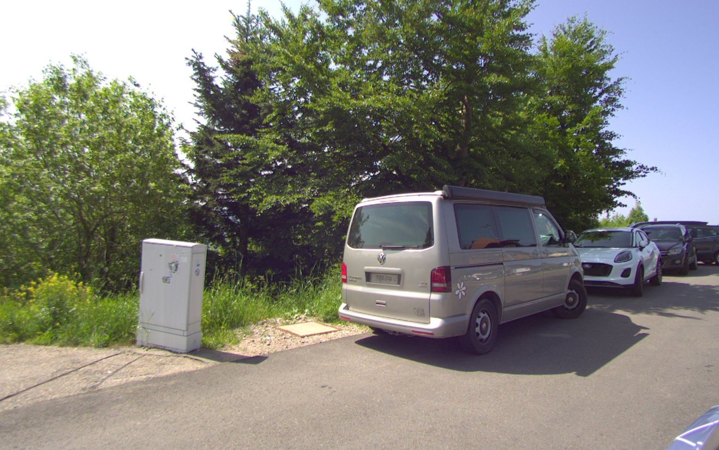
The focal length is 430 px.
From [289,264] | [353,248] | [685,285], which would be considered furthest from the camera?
[289,264]

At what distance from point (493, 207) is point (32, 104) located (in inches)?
350

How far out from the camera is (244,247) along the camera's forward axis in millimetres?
13380

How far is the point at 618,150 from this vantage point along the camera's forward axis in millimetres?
18745

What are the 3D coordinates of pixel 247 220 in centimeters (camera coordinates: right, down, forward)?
(-354, -12, 1345)

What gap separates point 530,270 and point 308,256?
289 inches

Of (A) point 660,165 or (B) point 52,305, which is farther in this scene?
(A) point 660,165

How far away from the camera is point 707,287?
1069 centimetres

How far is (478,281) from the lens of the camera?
5.13m

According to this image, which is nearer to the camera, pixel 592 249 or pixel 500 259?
pixel 500 259

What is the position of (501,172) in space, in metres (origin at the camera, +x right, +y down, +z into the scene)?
(3.72, -1.31, 11.39)

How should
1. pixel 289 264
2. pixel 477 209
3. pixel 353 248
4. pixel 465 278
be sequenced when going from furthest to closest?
pixel 289 264 > pixel 353 248 > pixel 477 209 > pixel 465 278

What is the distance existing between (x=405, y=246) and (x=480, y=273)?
96cm

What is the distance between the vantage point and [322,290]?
781 centimetres

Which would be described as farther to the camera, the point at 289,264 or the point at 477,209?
the point at 289,264

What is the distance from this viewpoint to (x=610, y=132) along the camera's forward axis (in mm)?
17545

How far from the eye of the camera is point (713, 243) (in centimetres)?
1785

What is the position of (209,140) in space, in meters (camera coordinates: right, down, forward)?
(-4.19, -2.28, 11.87)

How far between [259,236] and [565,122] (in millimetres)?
13477

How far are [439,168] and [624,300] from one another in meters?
4.62

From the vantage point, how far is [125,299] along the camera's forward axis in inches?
240

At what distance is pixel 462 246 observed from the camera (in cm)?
508

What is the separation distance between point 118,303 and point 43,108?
16.6 feet
